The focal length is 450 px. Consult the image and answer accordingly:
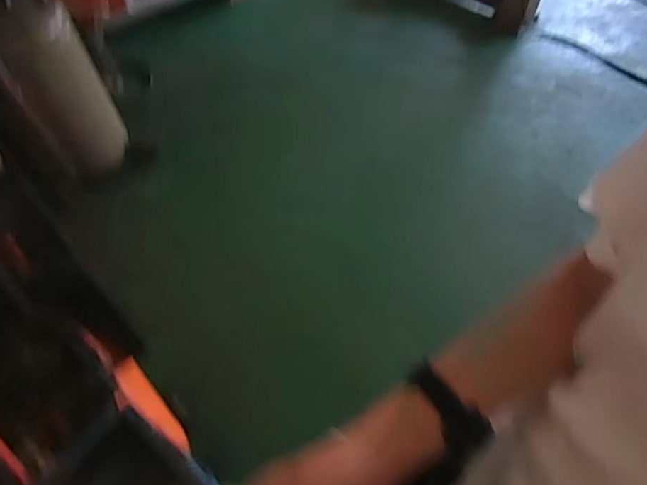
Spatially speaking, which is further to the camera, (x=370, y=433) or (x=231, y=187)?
(x=231, y=187)

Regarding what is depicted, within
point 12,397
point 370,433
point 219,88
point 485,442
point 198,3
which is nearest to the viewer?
point 370,433

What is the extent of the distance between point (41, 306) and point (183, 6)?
197.4cm

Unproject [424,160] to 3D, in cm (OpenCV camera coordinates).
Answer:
(45.9, -37.1, 199.7)

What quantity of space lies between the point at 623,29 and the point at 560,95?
70.7 cm

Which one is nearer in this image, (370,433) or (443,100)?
(370,433)

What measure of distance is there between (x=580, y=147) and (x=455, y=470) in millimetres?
1932

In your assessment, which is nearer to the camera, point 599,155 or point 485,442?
point 485,442

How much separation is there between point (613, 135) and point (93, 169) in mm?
2112

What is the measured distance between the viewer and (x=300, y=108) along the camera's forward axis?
2093mm

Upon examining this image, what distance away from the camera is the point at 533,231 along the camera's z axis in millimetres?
1839

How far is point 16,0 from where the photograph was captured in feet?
4.288

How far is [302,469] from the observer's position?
1.105 ft

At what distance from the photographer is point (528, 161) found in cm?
193.2

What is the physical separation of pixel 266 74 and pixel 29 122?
1.062m

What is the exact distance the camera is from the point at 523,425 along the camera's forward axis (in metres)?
0.364

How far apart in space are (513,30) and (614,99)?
719 mm

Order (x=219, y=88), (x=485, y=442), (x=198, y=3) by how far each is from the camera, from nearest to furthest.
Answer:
(x=485, y=442) < (x=219, y=88) < (x=198, y=3)

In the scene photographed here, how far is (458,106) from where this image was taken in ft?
6.690

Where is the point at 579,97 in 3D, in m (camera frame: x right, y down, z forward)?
(1.166, -0.662, 1.974)

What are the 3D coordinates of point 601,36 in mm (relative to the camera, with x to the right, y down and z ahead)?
(1430, -1060, 2210)

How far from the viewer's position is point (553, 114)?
1.961 meters

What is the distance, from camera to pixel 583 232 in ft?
5.958
